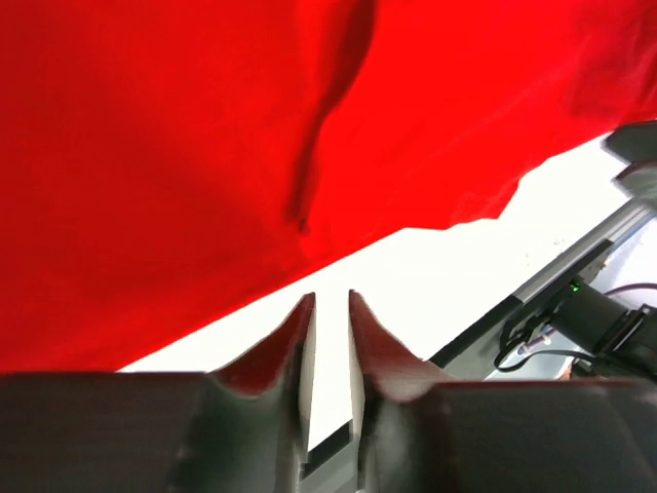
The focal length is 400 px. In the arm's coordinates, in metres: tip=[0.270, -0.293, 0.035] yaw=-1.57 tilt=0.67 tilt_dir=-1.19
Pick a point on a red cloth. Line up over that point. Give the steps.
Red cloth: at (203, 151)
Spot straight below the gripper: (297, 266)
Offset right in the picture ≈ -0.029 m
Offset up in the picture ≈ 0.058 m
Picture right, in the arm's axes = (cos(yaw), sin(yaw)) = (cos(-1.57), sin(-1.57)) = (0.001, -1.000)
Picture up, in the arm's axes = (-sin(yaw), cos(yaw)) = (1.000, 0.001)
Move = offset right * picture right + offset up * picture up = -0.029 * (0.001, -1.000) + 0.058 * (1.000, 0.001) = (0.058, 0.029) m
Target = tip + move = (0.270, -0.293) + (0.058, 0.029) = (0.328, -0.264) m
Length of the move = sqrt(0.058^2 + 0.029^2) = 0.065 m
Already lined up (within 0.02 m)? 0.065 >= 0.02, so no
